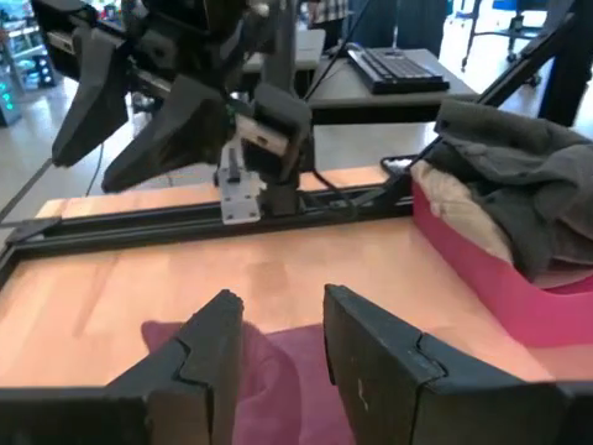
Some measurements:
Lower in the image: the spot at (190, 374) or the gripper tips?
The spot at (190, 374).
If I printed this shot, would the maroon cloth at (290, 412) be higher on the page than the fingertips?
No.
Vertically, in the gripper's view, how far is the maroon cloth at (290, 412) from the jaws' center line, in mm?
Down 153 millimeters.
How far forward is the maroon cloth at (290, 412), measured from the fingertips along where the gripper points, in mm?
113 millimeters.
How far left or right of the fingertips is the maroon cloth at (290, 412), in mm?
Right 22 millimeters.
